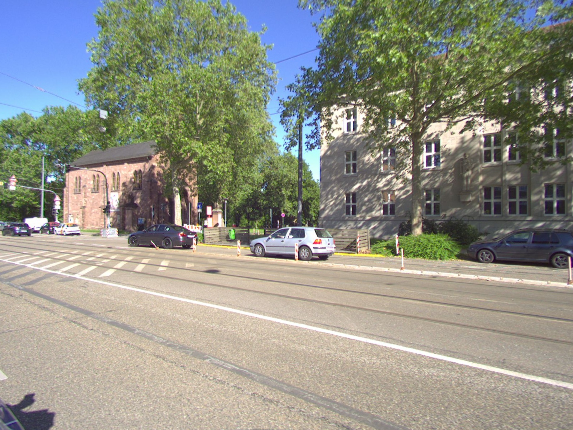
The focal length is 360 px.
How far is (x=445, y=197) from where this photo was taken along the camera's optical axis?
26.3 metres

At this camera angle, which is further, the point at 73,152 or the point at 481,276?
the point at 73,152

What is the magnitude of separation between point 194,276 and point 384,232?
20704 millimetres

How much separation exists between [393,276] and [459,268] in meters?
5.76

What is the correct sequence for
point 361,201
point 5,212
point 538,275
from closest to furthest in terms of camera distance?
point 538,275 → point 361,201 → point 5,212

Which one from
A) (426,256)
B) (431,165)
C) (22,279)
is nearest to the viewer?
(22,279)

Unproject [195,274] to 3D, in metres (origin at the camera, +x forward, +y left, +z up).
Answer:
(11.33, 2.93, -1.85)

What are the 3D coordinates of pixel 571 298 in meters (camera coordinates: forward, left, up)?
(8.18, -6.19, -1.77)

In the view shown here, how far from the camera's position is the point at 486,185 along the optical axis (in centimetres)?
2519

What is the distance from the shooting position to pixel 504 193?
24.6 m

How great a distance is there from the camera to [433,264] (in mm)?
16762

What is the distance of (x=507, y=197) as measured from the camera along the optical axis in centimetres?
2449

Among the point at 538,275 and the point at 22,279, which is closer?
the point at 22,279

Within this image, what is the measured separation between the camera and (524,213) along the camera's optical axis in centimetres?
2411

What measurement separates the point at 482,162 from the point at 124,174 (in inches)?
1607

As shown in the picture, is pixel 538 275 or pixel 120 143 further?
pixel 120 143

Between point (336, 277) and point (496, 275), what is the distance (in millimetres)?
5824

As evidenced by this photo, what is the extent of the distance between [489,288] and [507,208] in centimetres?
1789

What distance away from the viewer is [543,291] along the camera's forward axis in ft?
30.1

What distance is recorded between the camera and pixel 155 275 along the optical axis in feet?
36.0

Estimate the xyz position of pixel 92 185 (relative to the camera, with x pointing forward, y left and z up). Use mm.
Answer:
(50317, 28206, 4115)

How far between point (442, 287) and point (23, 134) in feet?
241

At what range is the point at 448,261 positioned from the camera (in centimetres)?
1681
